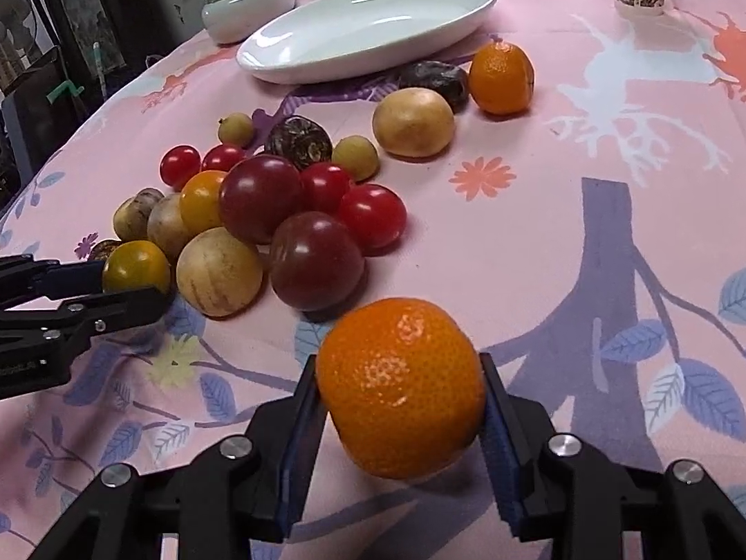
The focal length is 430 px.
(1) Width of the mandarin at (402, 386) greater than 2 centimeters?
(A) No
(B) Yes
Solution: (B) Yes
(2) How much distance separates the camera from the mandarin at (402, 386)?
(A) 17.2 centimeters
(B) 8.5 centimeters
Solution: (B) 8.5 centimeters
